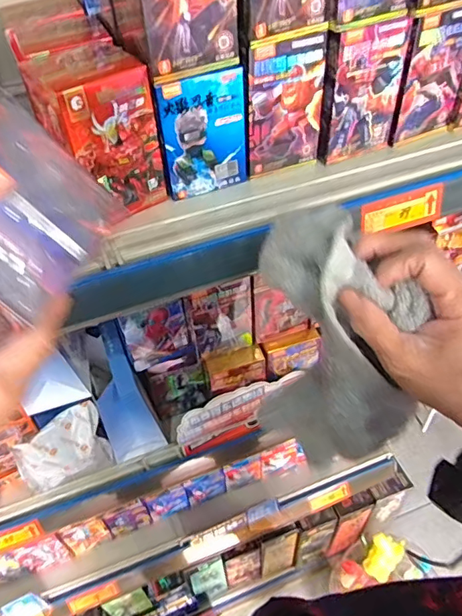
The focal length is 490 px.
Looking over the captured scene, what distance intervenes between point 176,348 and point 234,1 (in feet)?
1.22

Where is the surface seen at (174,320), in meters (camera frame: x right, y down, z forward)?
(-0.065, 0.014, 0.571)

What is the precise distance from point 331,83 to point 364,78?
35mm

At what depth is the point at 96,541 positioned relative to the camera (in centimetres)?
89.9

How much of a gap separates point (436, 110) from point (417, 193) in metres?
0.10

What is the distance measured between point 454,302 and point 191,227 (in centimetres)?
24.5

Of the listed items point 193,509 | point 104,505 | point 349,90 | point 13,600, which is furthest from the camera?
point 104,505

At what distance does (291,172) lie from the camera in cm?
48.4

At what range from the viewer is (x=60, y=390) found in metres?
0.53

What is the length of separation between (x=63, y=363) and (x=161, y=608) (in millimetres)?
775

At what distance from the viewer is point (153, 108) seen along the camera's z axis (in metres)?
0.39

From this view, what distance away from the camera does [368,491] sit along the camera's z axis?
40.90 inches

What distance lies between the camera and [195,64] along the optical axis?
1.242 ft

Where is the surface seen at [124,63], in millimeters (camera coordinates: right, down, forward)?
(-81, -185, 376)

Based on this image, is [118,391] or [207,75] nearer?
[207,75]

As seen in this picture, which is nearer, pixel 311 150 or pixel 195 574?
pixel 311 150

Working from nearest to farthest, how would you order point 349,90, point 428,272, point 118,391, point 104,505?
point 428,272, point 349,90, point 118,391, point 104,505

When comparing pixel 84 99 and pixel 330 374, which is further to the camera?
pixel 84 99

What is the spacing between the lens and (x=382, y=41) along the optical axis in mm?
426

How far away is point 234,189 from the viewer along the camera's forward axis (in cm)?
46.8

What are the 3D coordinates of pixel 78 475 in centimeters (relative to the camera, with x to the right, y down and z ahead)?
(-19.2, 21.1, 62.3)

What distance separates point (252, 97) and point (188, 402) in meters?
0.42

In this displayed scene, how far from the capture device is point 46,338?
0.728 feet
